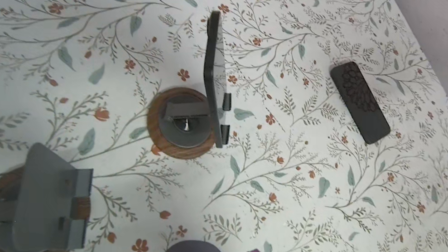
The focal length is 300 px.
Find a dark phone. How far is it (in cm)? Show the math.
Location: (354, 90)
Endpoints: (341, 64), (379, 138)
Span in the image = √((379 - 341)² + (138 - 64)²) = 83 px
Physical span ≈ 14.6 cm
Distance = focal length · physical span / span in the image = 300 · 14.6 / 83 = 52.8 cm
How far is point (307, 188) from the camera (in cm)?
44.9
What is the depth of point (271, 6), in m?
0.566
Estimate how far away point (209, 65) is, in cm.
25.2
